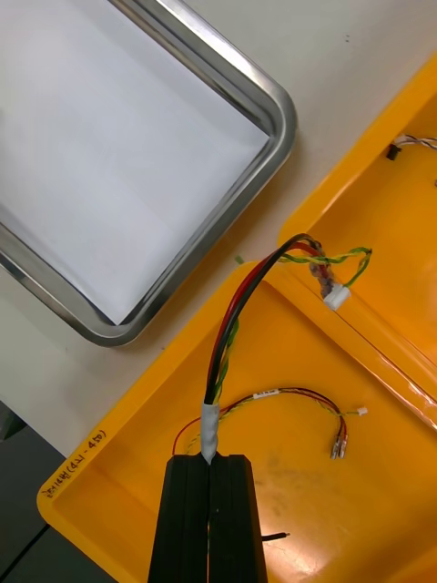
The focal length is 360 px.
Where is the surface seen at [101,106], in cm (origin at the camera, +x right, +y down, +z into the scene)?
(-9.4, -15.9, 30.7)

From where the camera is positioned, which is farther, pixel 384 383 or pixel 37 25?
pixel 37 25

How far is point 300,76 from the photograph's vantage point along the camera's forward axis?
0.284 metres

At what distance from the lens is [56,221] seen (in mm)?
331

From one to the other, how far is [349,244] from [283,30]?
0.583 ft

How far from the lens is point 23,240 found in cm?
33.9

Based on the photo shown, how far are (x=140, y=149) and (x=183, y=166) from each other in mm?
40

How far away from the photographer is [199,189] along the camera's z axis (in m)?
0.308

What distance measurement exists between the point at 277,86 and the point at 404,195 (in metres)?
0.133

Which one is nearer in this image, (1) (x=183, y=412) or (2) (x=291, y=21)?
(2) (x=291, y=21)

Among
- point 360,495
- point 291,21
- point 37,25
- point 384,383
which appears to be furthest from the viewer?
point 360,495

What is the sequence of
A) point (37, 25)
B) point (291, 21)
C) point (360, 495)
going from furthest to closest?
point (360, 495), point (37, 25), point (291, 21)

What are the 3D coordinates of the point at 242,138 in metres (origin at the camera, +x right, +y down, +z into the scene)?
(0.026, -0.126, 0.296)

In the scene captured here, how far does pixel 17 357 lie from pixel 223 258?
0.238m

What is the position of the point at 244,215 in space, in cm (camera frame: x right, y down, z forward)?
(2.9, -6.6, 31.2)

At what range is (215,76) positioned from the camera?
288mm

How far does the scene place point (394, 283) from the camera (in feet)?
0.993

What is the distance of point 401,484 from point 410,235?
0.232m

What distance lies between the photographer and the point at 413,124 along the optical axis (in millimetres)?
276

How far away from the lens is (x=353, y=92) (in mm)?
281

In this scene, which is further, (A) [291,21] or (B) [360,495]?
(B) [360,495]

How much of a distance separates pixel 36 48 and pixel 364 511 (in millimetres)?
519

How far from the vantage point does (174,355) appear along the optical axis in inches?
10.72
